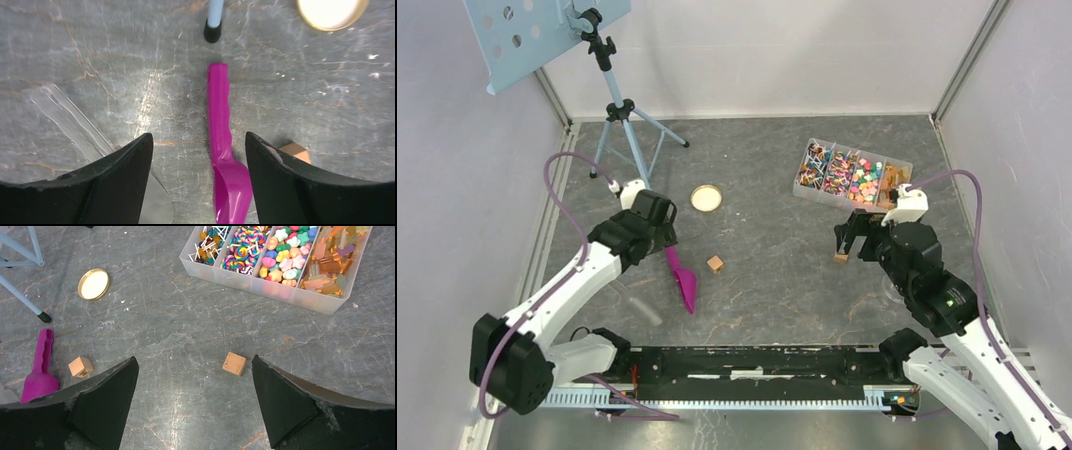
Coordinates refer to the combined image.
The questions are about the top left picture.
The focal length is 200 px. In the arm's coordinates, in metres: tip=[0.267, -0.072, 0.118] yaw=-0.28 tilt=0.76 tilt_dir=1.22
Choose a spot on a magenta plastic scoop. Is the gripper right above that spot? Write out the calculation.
Magenta plastic scoop: pixel (219, 116)
Where the gripper would land: (193, 117)
Error right in the image ≈ 0.028 m
Error up in the image ≈ 0.004 m
Image right, in the arm's axes = (cos(yaw), sin(yaw)) = (cos(-0.28), sin(-0.28)) = (0.961, -0.276)
Image up, in the arm's axes = (-sin(yaw), cos(yaw)) = (0.276, 0.961)
Move = error right · image right + error up · image up = 0.028 · (0.961, -0.276) + 0.004 · (0.276, 0.961) = (0.028, -0.004) m
New position = tip + move = (0.267, -0.072) + (0.028, -0.004) = (0.295, -0.076) m
Distance to move = √(0.028² + (-0.004)²) = 0.028 m
Lined up (within 0.02 m)? 0.028 ≥ 0.02, so no
